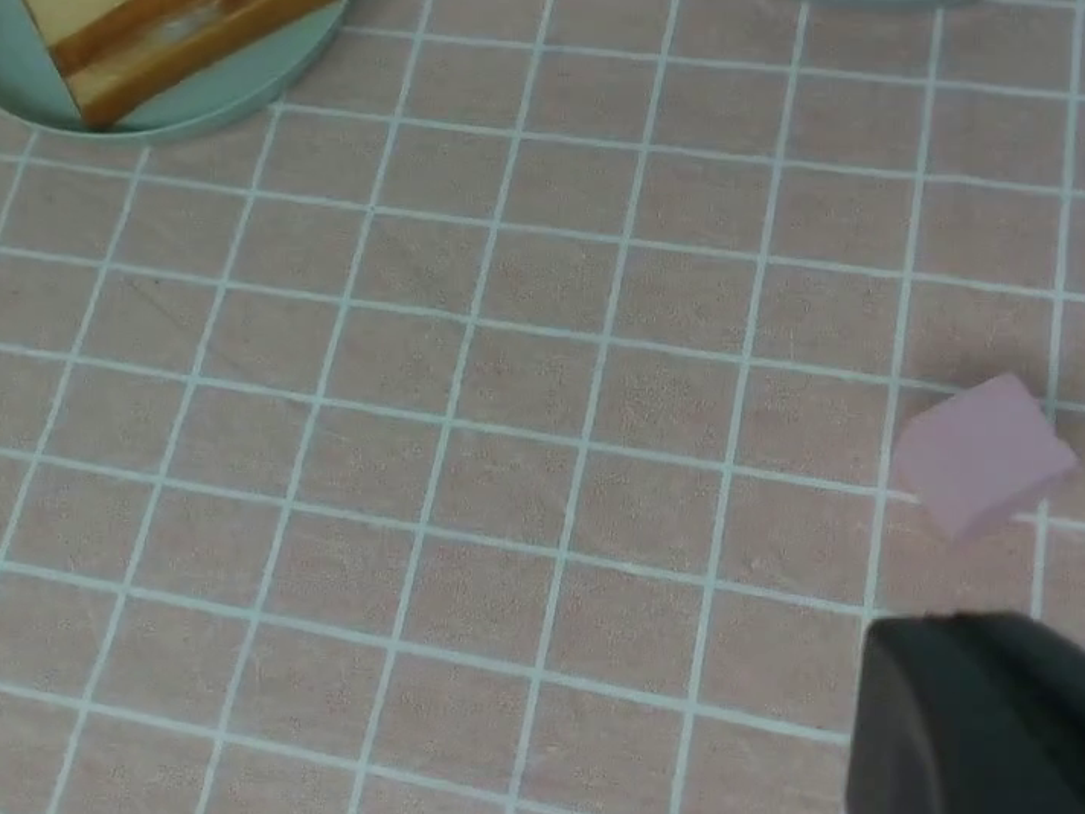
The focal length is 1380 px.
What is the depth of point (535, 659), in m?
0.44
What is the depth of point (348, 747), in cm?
43.9
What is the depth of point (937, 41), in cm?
50.7
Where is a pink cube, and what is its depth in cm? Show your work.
Position in the image: (980, 459)
Edge pixels: (920, 499), (1041, 412)
Size in the image = sqrt((1041 - 920)^2 + (499 - 412)^2) = 149 px
Actual size ≈ 4.3 cm
Depth = focal length * actual size / size in the image = 1380 * 4.3 / 149 = 39.8 cm
